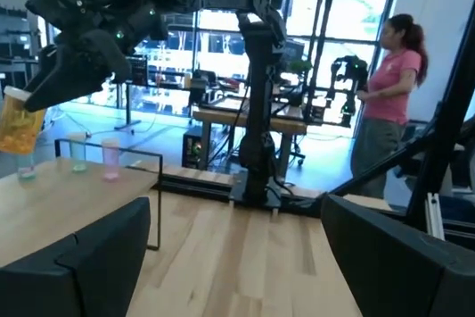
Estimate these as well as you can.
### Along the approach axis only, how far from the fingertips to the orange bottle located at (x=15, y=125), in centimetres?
Still 20.2 cm.

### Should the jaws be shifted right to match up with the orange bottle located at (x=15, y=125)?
Nope.

